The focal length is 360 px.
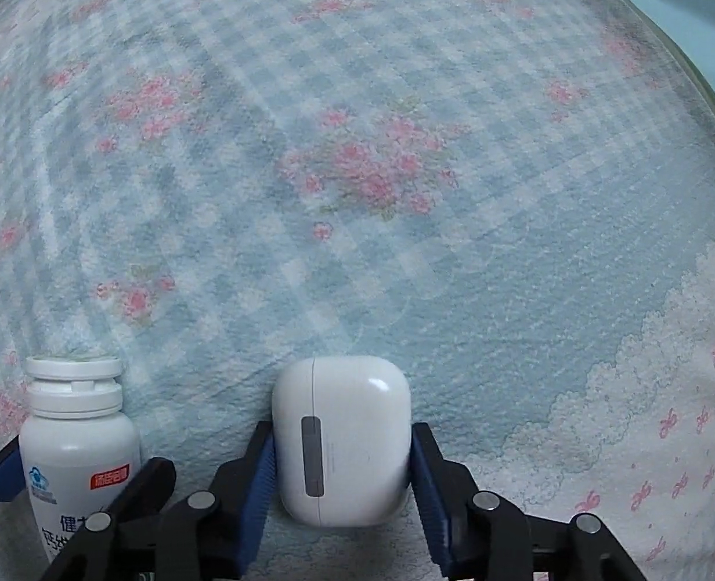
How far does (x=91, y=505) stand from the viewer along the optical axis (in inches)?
3.04

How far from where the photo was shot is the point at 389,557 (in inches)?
4.29

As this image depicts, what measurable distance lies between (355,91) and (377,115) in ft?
0.048

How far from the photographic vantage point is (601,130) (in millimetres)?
134

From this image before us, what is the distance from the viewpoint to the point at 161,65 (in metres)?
0.130

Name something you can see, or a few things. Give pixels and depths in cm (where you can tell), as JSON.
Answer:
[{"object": "white earbud case", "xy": [342, 440], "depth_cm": 10.0}, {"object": "white lace-print band", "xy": [605, 395]}, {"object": "bedspread", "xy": [339, 177], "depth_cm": 12.3}]

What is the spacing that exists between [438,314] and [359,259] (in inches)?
1.29

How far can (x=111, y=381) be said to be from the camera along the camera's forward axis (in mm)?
103

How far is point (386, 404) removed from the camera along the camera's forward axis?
10.2 cm

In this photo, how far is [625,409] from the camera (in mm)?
117

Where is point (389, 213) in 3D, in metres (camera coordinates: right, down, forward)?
(0.011, -0.027, 0.123)

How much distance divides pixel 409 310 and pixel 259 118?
9.4 cm

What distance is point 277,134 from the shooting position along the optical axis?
4.91 inches

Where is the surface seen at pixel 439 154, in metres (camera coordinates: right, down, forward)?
(0.031, -0.052, 0.126)

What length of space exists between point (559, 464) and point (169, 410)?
0.155 meters
